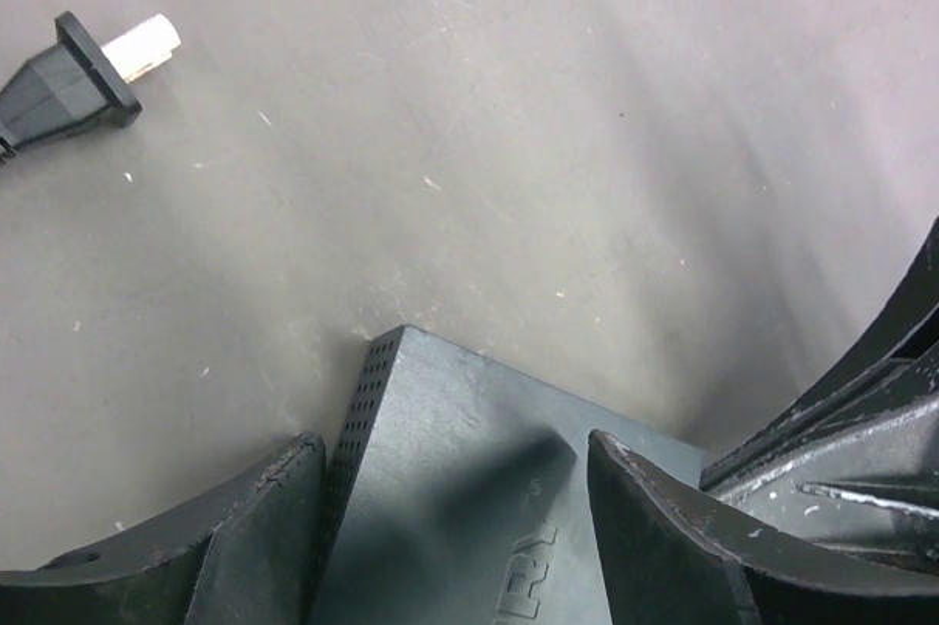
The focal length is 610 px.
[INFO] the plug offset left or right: 8cm left.
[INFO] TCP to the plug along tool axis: 4cm.
